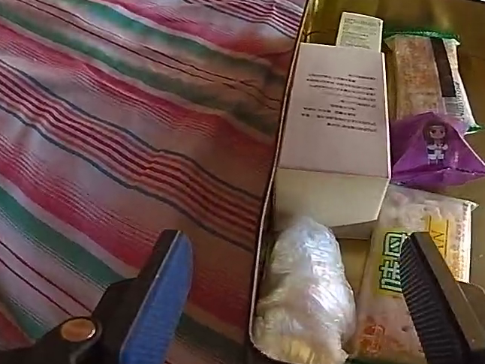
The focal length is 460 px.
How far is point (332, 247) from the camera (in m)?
0.20
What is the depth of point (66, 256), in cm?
20.8
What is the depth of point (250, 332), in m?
0.14
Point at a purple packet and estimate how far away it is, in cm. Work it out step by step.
Pixel: (432, 157)
Endpoints: (428, 112), (444, 187)
Size in pixels = sqrt((444 - 428)^2 + (187 - 112)^2) = 77 px
Actual size: about 4.2 cm
Distance = focal length * actual size / size in pixels = 460 * 4.2 / 77 = 25.1 cm
